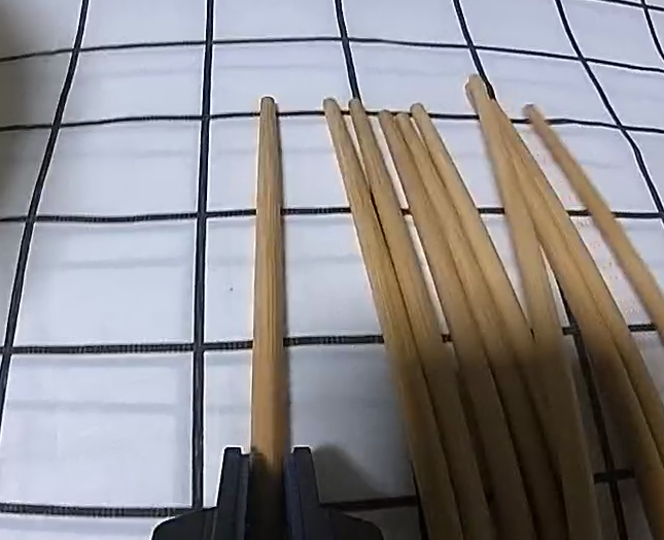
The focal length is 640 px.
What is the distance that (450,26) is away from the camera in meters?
0.225

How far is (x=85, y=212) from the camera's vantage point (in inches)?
6.37

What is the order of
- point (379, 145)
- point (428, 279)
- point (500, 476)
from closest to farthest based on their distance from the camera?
point (500, 476)
point (428, 279)
point (379, 145)

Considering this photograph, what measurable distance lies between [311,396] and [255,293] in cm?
2.9

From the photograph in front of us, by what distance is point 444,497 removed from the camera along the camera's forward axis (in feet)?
0.410

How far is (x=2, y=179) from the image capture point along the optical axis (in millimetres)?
166

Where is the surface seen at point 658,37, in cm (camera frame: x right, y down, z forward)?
(14.6, -10.3, 24.1)

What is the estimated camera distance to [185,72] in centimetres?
19.8

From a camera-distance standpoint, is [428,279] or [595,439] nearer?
[595,439]

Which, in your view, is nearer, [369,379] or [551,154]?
[369,379]

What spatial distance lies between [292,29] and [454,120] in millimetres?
67

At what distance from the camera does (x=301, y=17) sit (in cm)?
21.8

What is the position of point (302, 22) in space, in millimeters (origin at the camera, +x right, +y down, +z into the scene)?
(-9, -90, 217)

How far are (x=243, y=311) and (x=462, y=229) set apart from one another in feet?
0.206

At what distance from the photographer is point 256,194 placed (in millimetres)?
170

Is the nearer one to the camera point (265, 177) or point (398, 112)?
point (265, 177)

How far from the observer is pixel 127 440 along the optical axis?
5.05 inches

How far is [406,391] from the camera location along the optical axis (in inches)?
5.48

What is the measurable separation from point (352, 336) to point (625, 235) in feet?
0.294

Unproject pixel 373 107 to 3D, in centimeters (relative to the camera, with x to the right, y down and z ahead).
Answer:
(1.4, -5.1, 19.5)

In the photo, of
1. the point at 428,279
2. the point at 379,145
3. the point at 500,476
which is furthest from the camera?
the point at 379,145

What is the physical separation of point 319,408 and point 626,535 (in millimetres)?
78

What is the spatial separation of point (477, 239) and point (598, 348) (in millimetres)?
43
